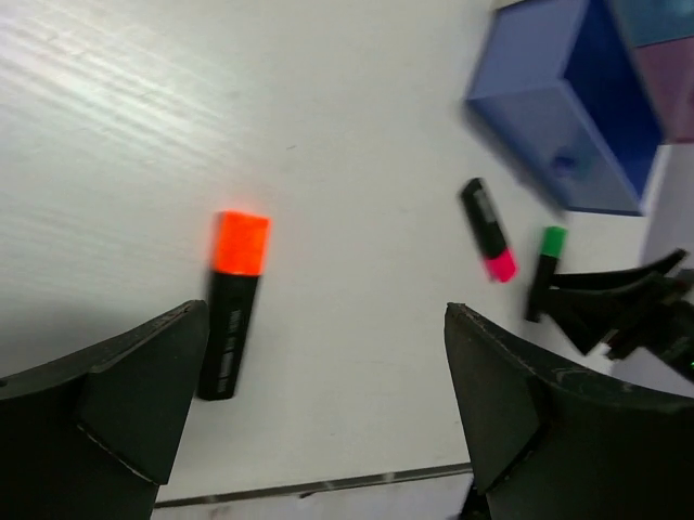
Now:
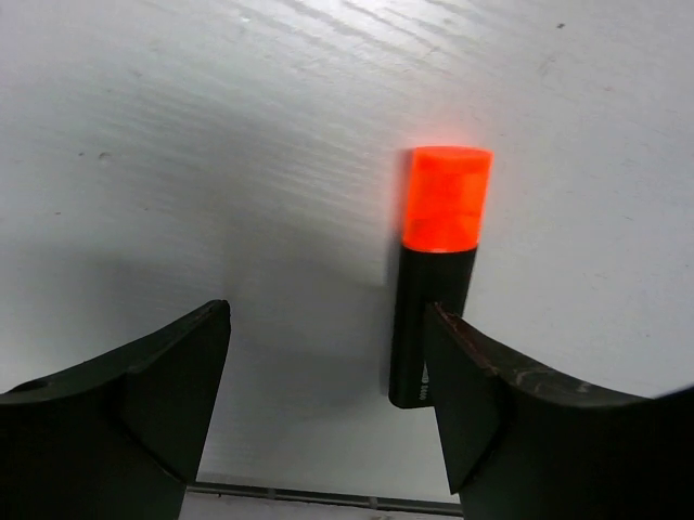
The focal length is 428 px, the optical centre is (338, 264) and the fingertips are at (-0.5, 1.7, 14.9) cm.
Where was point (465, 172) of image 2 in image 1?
[255, 227]
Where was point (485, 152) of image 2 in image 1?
[265, 218]
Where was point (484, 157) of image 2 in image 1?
[265, 220]
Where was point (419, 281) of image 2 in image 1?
[227, 294]
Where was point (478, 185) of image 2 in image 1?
[262, 236]
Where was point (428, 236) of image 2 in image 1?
[233, 263]
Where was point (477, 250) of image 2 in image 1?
[264, 278]
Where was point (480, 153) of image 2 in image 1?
[263, 218]
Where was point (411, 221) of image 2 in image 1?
[222, 254]
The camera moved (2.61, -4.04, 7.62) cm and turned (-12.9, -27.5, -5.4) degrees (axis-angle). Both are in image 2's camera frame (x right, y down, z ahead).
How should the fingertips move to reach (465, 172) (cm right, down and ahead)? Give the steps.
Same point in image 1: (255, 227)
Lens distortion: small
Without the rotation = (255, 227) rotated by (12.9, 27.5, 5.4) degrees = (476, 124)
Disparity in y = 124 - 172 = -48 px
Pixels from centre = 124 - 264 = -140 px
Depth = (focal length * move down - pixels from centre * move ahead) / disparity = (428 * (-4.04) - (-140) * 7.62) / (-48) = (-1729.12 - (-1066.8)) / (-48) = -662.32 / (-48) = 13.8 cm
Right of the camera = (x - centre x) * depth / focal length = (465 - 338) * 13.8 / 428 = 4.1 cm
Down from the camera = (y - centre y) * depth / focal length = (172 - 264) * 13.8 / 428 = -3.0 cm
From the fingertips = (right, down, depth) - fingertips = (4.1, -3.0, 13.8) - (-0.5, 1.7, 14.9) = (4.6, -4.7, -1.1) cm
Would closing now pinch that exact spot? no
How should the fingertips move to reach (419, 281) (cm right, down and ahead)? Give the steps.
Same point in image 1: (227, 294)
Lens distortion: small
Without the rotation = (227, 294) rotated by (12.9, 27.5, 5.4) degrees = (439, 195)
Disparity in y = 195 - 281 = -86 px
Pixels from centre = 195 - 264 = -69 px
Depth = (focal length * move down - pixels from centre * move ahead) / disparity = (428 * (-4.04) - (-69) * 7.62) / (-86) = (-1729.12 - (-525.78)) / (-86) = -1203.34 / (-86) = 14.0 cm
Right of the camera = (x - centre x) * depth / focal length = (419 - 338) * 14.0 / 428 = 2.6 cm
Down from the camera = (y - centre y) * depth / focal length = (281 - 264) * 14.0 / 428 = 0.6 cm
From the fingertips = (right, down, depth) - fingertips = (2.6, 0.6, 14.0) - (-0.5, 1.7, 14.9) = (3.1, -1.1, -0.9) cm
Would closing now pinch that exact spot? maybe
